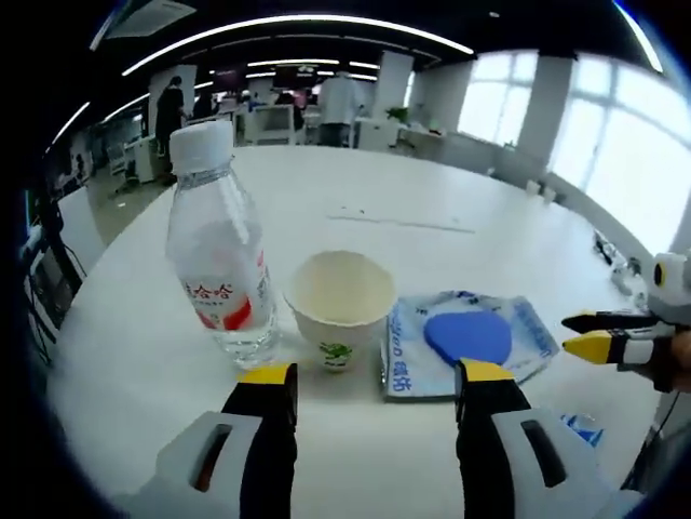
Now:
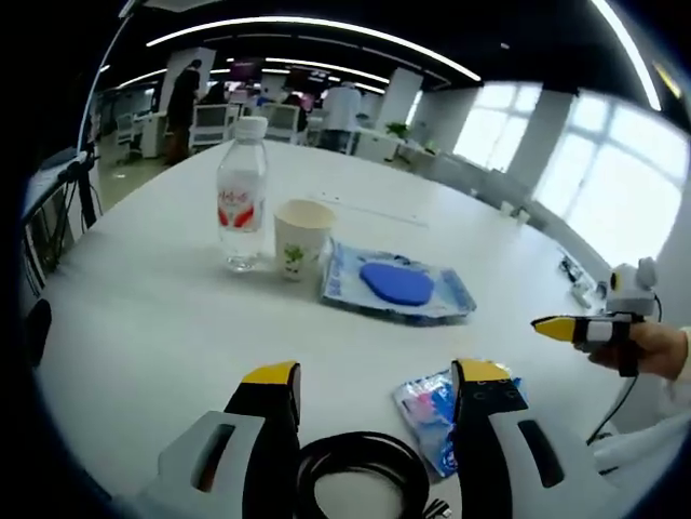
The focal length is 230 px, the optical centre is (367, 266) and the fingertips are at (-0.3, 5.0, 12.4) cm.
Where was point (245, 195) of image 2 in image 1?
[226, 286]
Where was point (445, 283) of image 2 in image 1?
[520, 322]
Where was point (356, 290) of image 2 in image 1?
[426, 368]
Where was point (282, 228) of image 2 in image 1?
[308, 325]
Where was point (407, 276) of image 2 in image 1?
[479, 322]
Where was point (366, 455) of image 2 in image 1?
out of view
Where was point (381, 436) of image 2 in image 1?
out of view
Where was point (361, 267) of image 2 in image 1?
[424, 326]
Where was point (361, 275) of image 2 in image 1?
[426, 338]
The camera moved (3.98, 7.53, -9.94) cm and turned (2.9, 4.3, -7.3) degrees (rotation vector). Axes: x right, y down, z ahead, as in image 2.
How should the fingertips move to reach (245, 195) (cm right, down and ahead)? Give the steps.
Same point in image 1: (226, 286)
Lens distortion: too large to triangulate
Depth ≈ 19.5 cm
Right of the camera ≈ -12.0 cm
Down from the camera ≈ -7.0 cm
Offset = (right, down, depth) - fingertips = (-12.0, -7.0, 19.5) - (-0.3, 5.0, 12.4) = (-11.7, -12.0, 7.1) cm
Is that point where the fingertips would close? no
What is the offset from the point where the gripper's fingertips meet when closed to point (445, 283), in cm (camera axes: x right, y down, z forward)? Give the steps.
Same point in image 1: (520, 322)
Lens distortion: too large to triangulate
Depth ≈ 34.5 cm
Right of the camera ≈ 12.2 cm
Down from the camera ≈ 2.7 cm
Offset = (right, down, depth) - fingertips = (12.2, 2.7, 34.5) - (-0.3, 5.0, 12.4) = (12.5, -2.3, 22.1) cm
Is that point where the fingertips would close? no
